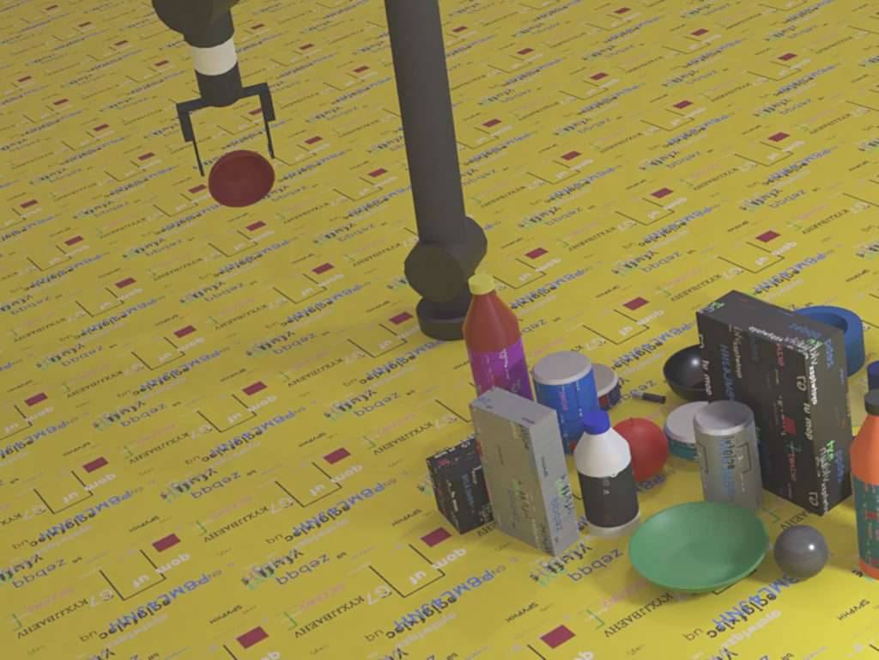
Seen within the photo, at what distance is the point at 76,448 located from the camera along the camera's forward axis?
7.343 feet

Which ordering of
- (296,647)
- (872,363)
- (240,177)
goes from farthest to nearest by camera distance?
(240,177) → (872,363) → (296,647)

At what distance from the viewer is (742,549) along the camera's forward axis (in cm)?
175.7

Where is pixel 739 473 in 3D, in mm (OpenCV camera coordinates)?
(328, 157, 1779)

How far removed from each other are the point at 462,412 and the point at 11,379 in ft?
2.468

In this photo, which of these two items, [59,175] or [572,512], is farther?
[59,175]

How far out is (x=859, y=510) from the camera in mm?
1656

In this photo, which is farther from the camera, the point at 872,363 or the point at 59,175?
the point at 59,175

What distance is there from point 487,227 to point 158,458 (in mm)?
695

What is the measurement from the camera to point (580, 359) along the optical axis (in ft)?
6.440

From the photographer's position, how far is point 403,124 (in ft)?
7.119

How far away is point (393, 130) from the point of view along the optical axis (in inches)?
118.71

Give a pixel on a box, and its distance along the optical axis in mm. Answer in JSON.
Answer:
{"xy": [784, 394], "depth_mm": 1743}

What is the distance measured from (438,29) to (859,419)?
72.1cm

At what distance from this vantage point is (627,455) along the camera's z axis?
179.4 cm

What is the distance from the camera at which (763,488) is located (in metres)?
1.851

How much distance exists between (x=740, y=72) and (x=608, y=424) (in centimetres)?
132.5

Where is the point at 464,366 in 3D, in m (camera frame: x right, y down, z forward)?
(0.035, 0.050, 2.222)
